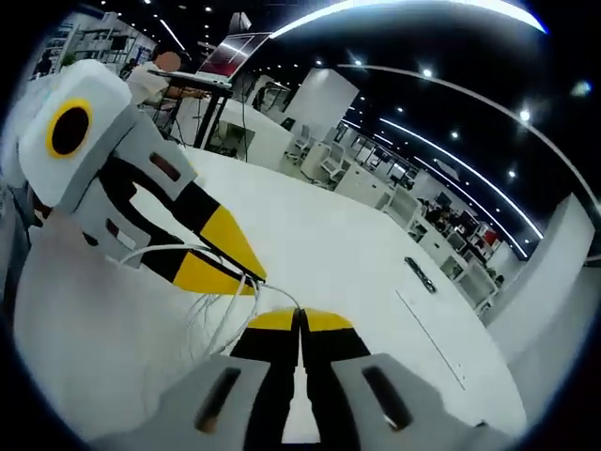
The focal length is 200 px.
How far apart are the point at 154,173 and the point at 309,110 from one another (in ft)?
15.482

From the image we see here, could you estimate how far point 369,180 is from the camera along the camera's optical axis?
8.886ft

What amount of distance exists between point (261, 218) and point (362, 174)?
2803 millimetres

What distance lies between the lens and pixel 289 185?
0.533 m

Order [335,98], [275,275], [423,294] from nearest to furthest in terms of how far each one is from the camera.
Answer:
[275,275]
[423,294]
[335,98]

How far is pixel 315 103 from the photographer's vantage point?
3.979 m

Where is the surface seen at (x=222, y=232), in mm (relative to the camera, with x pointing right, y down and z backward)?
(-52, 6, -125)

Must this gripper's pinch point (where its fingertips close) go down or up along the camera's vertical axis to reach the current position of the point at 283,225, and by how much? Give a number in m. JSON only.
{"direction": "up", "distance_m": 0.053}

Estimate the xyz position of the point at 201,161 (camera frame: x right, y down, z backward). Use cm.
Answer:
(-21.8, -13.9, -38.6)

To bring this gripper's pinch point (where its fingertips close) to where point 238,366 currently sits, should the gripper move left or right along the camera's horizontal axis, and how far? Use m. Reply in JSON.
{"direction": "left", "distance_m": 0.034}

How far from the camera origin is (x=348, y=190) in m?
2.966

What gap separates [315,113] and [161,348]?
483.4 cm

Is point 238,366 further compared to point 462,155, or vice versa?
point 462,155

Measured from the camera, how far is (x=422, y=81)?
7.533 feet

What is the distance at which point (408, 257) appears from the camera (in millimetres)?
577

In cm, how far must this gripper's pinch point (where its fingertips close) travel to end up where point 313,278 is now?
14.1

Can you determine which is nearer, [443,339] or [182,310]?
[182,310]

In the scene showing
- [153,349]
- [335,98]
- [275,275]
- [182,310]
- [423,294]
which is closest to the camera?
[153,349]

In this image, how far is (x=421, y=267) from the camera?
0.574 meters

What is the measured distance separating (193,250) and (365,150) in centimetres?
566.6

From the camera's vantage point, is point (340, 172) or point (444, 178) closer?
point (340, 172)

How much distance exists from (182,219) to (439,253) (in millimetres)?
2355

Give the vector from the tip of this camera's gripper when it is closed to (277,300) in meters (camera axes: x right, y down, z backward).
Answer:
(-0.036, 0.029, -0.078)

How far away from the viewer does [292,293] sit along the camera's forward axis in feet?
0.741

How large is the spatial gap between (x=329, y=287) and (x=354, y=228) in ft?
0.909

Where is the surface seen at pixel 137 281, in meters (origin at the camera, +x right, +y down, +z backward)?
(-0.146, 0.052, -0.128)

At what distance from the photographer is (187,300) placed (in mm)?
148
